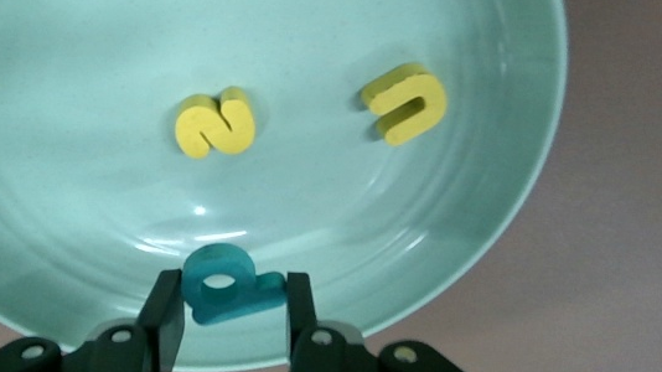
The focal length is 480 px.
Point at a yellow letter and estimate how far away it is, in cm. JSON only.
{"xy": [206, 124], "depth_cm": 15.0}
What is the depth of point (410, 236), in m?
0.184
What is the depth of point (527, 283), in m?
0.225
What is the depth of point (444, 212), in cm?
17.7
